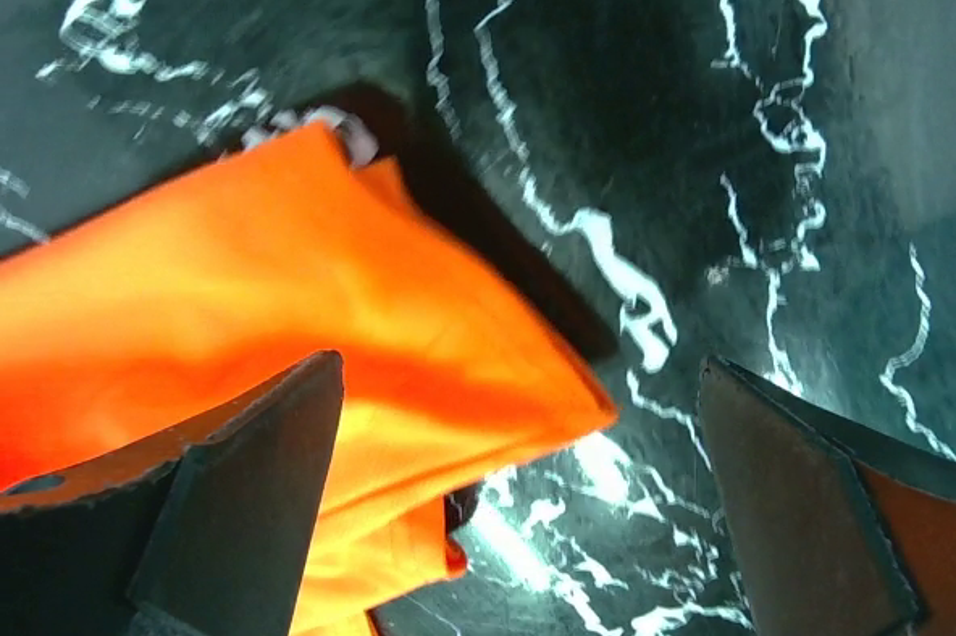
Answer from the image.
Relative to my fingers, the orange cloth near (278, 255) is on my left.
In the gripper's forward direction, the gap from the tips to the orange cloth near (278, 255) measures 1.8 centimeters.
